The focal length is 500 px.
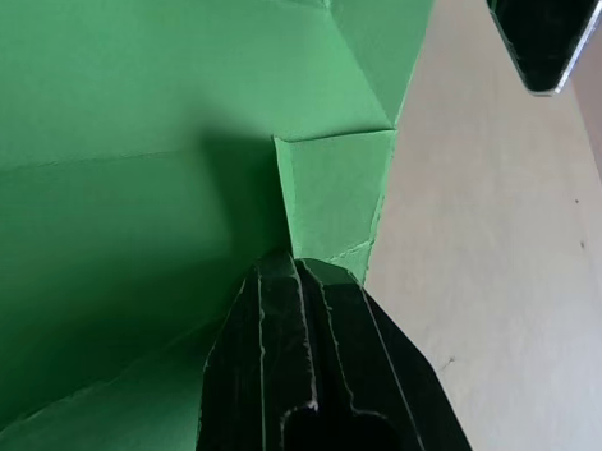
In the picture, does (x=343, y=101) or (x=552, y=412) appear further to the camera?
(x=552, y=412)

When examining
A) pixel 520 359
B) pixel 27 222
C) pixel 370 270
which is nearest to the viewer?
pixel 27 222

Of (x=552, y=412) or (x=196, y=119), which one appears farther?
(x=552, y=412)

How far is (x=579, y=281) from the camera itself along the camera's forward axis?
0.728 ft

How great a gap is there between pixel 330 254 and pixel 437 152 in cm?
6.8

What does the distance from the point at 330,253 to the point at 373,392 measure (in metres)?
0.054

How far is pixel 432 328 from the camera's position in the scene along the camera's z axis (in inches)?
5.60

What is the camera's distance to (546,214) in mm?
215

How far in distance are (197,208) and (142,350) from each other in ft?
0.095

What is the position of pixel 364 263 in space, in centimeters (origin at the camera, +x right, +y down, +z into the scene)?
(1.6, 0.9, 12.6)

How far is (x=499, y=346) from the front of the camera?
6.52 inches

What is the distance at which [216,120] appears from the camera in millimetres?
104

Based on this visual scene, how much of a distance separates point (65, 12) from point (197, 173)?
3.8 cm

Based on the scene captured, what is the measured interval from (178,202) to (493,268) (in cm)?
12.2

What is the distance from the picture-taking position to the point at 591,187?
26.1 cm

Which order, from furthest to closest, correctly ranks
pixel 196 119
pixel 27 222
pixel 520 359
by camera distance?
pixel 520 359
pixel 196 119
pixel 27 222

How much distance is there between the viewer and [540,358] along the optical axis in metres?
0.182

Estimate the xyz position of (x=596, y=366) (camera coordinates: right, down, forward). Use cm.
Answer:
(11.9, 5.7, 21.1)

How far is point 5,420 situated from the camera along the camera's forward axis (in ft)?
0.217

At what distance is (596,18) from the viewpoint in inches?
3.59

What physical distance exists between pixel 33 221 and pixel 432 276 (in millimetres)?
108

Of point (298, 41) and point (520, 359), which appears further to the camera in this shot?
point (520, 359)

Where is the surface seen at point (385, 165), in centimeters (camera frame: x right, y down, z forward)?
(2.3, -1.7, 13.9)
